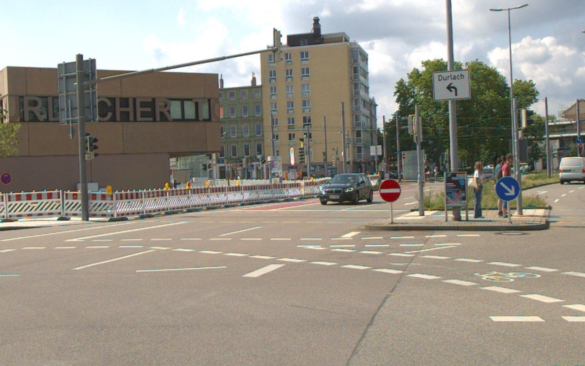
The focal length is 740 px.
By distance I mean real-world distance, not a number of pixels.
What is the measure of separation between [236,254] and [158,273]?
8.60ft

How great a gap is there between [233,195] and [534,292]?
30.9 m

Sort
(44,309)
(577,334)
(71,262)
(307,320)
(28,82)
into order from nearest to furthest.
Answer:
1. (577,334)
2. (307,320)
3. (44,309)
4. (71,262)
5. (28,82)

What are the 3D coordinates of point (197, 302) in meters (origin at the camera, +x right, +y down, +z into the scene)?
(-1.12, 1.35, 8.71)

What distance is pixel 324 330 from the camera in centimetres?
711

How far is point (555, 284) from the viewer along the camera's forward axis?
9676mm

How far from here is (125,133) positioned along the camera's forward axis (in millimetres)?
42771

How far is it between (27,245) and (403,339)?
11.9m

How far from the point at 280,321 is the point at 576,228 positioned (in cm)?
1271

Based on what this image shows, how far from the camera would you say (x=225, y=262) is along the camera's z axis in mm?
12774

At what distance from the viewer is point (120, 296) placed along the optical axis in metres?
9.23

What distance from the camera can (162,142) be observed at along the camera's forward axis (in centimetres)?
4397

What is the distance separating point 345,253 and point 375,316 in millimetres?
5992

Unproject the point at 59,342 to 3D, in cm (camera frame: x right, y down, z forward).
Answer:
(-214, 140, 669)

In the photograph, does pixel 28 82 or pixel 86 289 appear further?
pixel 28 82

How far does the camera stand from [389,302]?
28.4ft

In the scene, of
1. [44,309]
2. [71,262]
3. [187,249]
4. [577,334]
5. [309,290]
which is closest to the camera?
[577,334]

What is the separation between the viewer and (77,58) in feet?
92.8

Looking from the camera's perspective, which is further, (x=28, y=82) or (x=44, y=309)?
(x=28, y=82)

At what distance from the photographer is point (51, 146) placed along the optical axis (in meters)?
40.3

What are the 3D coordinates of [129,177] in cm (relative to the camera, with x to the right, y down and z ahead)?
(-957, -30, 4281)

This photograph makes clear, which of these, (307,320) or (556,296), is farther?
(556,296)

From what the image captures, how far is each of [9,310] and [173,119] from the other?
37.2 m
